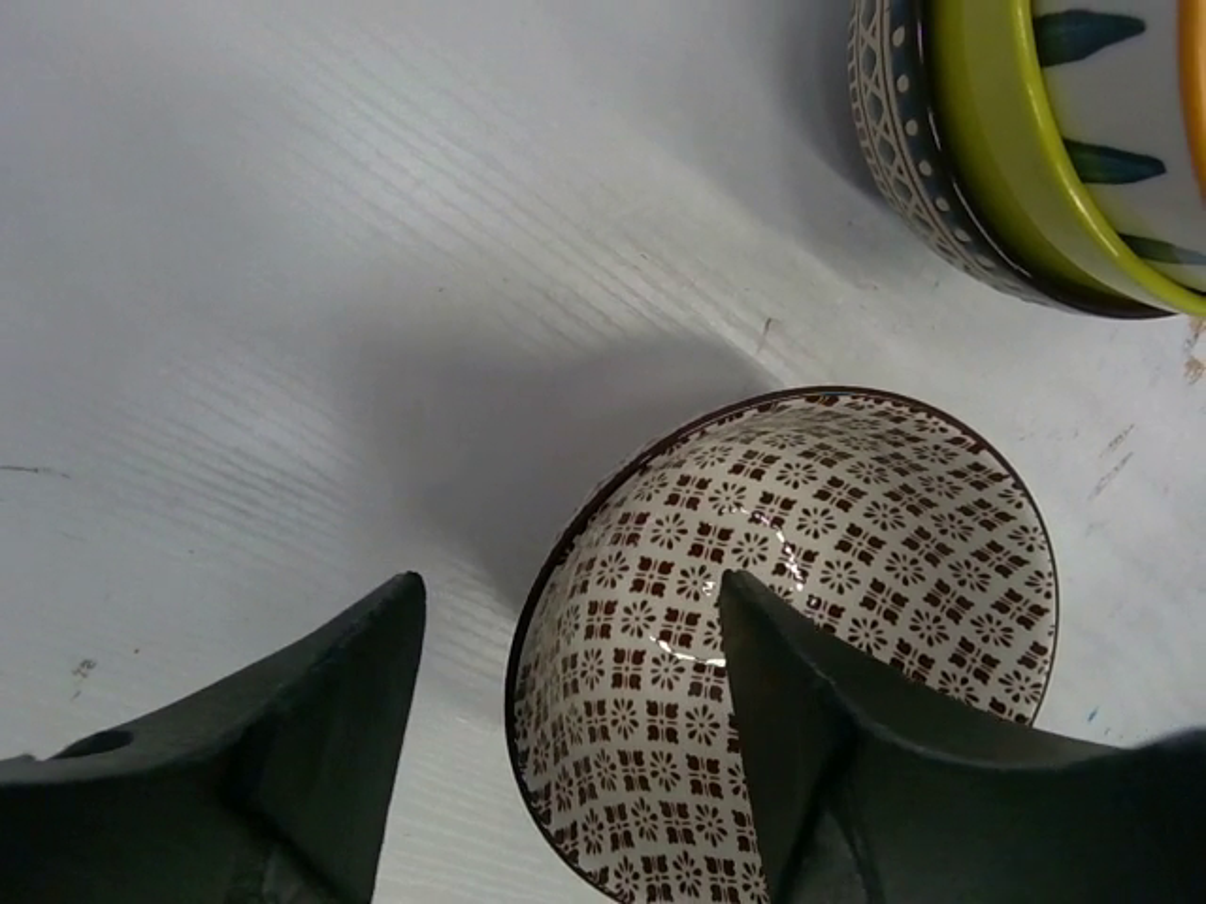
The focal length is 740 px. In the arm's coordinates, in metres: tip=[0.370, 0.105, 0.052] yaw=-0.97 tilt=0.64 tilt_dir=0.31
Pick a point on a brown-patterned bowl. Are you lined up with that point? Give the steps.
Brown-patterned bowl: pixel (860, 500)
Where the gripper would land if lowered straight down: (548, 519)
Error right in the image ~ 0.072 m
Error up in the image ~ 0.008 m
Image right, in the arm's axes = (cos(yaw), sin(yaw)) = (cos(-0.97), sin(-0.97)) = (0.565, -0.825)
Image up, in the arm's axes = (-sin(yaw), cos(yaw)) = (0.825, 0.565)
Move = error right * image right + error up * image up = 0.072 * (0.565, -0.825) + 0.008 * (0.825, 0.565) = (0.047, -0.055) m
Goal = tip + move = (0.370, 0.105) + (0.047, -0.055) = (0.417, 0.050) m
Length of the move = sqrt(0.047**2 + (-0.055)**2) = 0.072 m
Lined up (within 0.02 m)? 0.072 >= 0.02, so no
